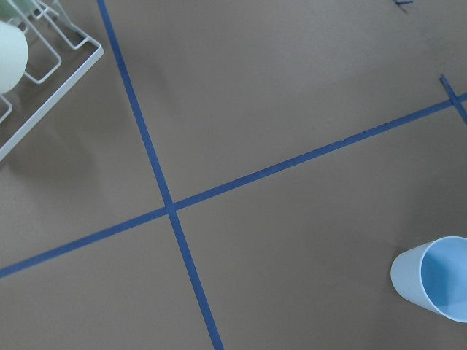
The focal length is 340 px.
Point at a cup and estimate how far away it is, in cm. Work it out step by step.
Position in the image: (13, 44)
Edge pixels: (14, 26), (14, 86)
Apparent size = 86 - 26 = 60 px
Physical size ≈ 6.4 cm
Depth = focal length · physical size / apparent size = 340 · 6.4 / 60 = 36.3 cm
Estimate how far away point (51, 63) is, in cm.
45.6
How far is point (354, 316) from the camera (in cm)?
38.3
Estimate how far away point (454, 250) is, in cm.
34.6
